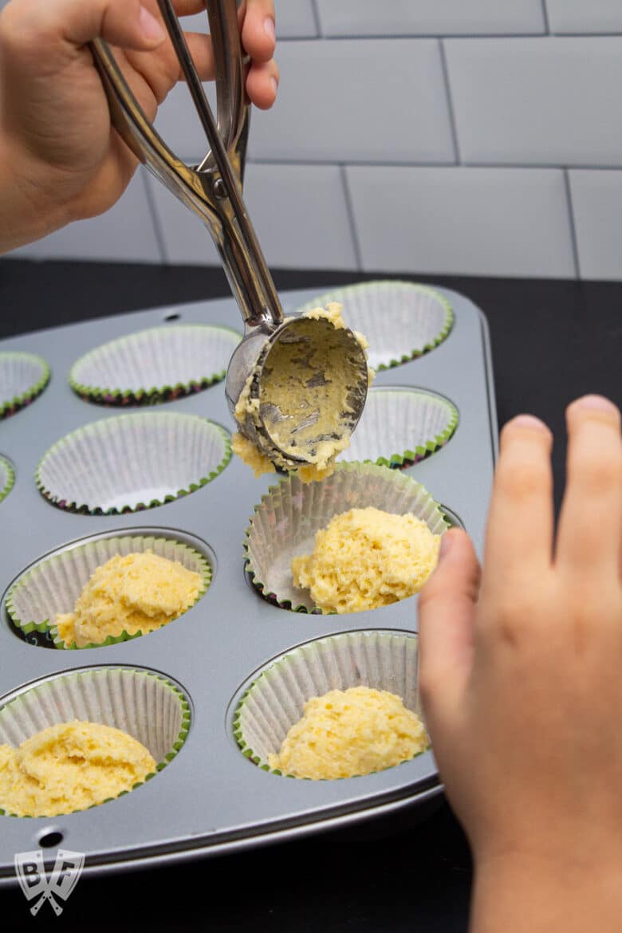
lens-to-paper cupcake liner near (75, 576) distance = 56.2 cm.
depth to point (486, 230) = 71.4 cm.
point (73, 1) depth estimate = 46.8 cm.
